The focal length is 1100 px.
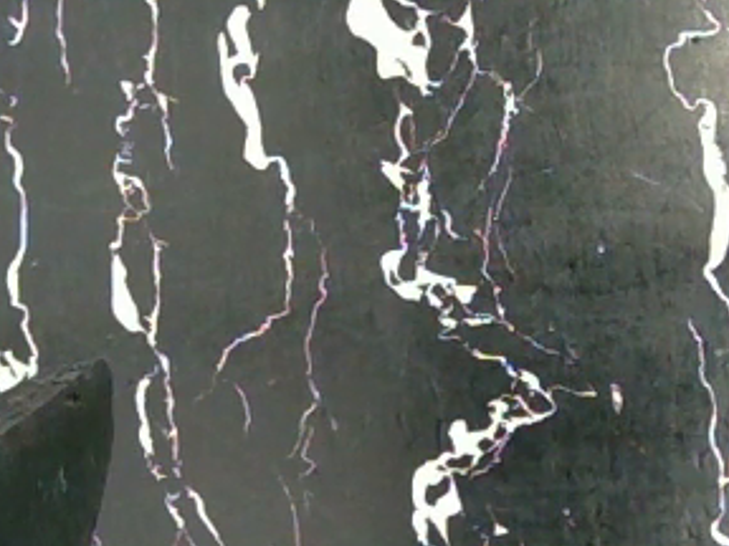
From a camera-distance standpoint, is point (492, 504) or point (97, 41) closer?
point (492, 504)

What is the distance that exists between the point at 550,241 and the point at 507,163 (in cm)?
2.7

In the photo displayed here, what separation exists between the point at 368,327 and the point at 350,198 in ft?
0.135

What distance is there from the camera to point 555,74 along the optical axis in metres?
0.320

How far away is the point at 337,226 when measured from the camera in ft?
1.145

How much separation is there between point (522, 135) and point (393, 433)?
102mm

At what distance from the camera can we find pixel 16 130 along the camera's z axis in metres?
0.388

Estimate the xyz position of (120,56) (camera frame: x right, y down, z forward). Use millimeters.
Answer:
(-81, -72, 371)

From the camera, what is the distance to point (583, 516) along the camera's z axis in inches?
12.94

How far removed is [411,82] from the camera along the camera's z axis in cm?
33.6

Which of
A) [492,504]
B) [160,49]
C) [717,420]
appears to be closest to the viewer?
[717,420]

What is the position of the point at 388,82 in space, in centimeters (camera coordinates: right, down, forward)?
(0.8, -5.9, 33.9)

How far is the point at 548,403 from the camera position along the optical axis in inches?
12.97

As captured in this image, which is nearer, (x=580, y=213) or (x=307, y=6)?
(x=580, y=213)

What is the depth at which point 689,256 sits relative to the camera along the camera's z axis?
0.311 meters

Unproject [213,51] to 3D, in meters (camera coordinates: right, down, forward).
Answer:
(-0.048, -0.072, 0.359)

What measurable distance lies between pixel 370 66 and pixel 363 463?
12.6 centimetres

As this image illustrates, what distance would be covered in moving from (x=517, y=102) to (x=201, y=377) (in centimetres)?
14.0

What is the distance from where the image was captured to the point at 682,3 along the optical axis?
0.305m

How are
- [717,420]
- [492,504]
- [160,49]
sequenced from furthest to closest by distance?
[160,49], [492,504], [717,420]

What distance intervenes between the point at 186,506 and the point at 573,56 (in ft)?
0.647

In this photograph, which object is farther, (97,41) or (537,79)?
(97,41)

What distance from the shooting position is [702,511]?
0.316m
